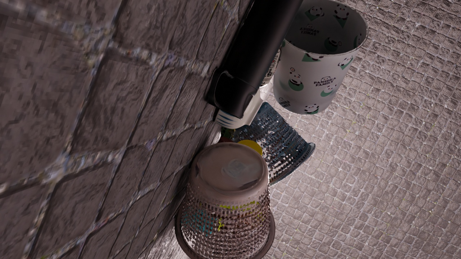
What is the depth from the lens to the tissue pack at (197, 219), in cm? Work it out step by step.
Edges: (183, 213), (215, 228)
Physical span across the view: about 8.9 cm
Apparent span = sqrt((215 - 183)^2 + (228 - 213)^2) = 35 px
Focal length: about 330 px
Distance from the camera = focal length * physical span / apparent span = 330 * 8.9 / 35 = 83.9 cm
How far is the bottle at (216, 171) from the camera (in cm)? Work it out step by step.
Edges: (215, 143), (215, 206)
Physical span across the view: about 16.3 cm
Apparent span = 206 - 143 = 63 px
Distance from the camera = focal length * physical span / apparent span = 330 * 16.3 / 63 = 85.4 cm
